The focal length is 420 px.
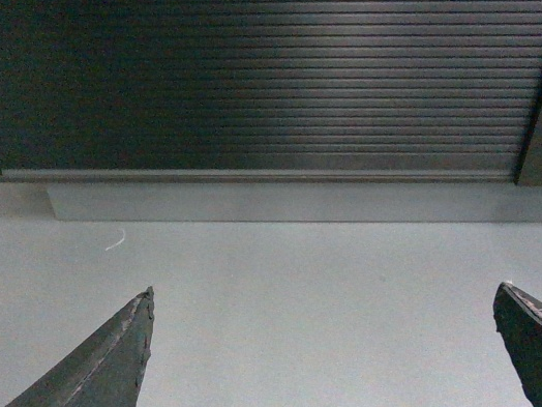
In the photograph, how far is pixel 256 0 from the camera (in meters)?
0.866

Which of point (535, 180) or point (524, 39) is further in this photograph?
point (535, 180)

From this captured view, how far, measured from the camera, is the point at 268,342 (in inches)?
32.89

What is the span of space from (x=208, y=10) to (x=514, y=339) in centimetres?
92.5

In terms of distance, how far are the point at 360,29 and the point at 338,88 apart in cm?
13.1

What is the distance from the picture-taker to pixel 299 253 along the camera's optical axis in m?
1.135

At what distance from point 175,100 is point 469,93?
0.676m

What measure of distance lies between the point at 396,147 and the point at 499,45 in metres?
0.301

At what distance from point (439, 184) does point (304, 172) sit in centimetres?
38.7

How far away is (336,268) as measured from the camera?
106.8 centimetres

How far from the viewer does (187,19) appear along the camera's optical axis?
89.3 centimetres

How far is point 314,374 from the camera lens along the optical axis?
2.489 ft

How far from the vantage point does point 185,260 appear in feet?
3.673

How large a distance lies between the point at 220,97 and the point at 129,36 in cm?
23.3

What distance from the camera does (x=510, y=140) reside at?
974 mm

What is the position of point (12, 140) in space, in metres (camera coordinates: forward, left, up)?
(1.016, 0.621, 0.152)

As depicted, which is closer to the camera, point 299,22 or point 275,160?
point 299,22

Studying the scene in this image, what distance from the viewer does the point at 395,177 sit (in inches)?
41.81

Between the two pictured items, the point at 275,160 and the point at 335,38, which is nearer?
the point at 335,38

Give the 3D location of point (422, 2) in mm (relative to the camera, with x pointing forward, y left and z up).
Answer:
(848, -312, 413)

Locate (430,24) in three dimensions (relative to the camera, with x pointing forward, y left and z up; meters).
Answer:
(0.867, -0.336, 0.376)
